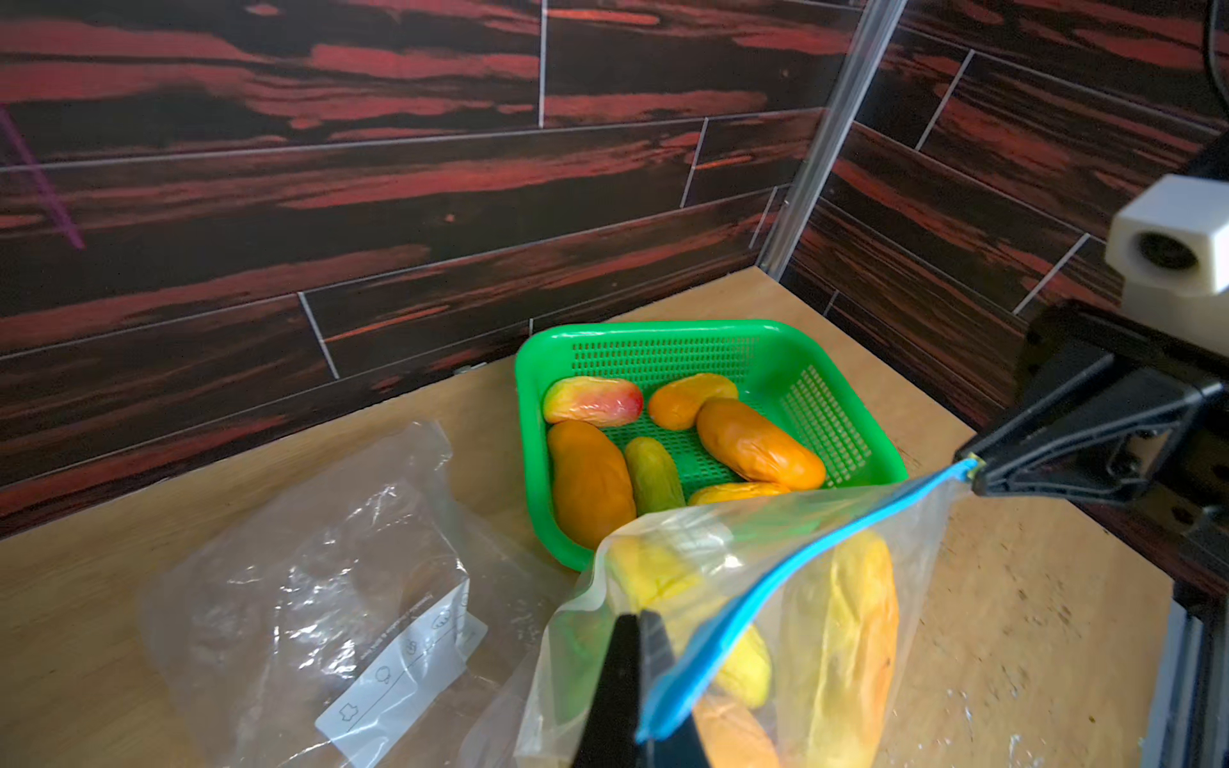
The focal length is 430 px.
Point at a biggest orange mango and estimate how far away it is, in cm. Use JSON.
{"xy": [744, 441], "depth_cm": 44.7}
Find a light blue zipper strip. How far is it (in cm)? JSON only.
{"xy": [676, 692], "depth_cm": 7.1}
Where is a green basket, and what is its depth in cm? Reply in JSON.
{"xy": [791, 382], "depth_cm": 55.3}
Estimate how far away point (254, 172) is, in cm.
29.3
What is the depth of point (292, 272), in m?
0.348
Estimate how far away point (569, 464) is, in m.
0.402
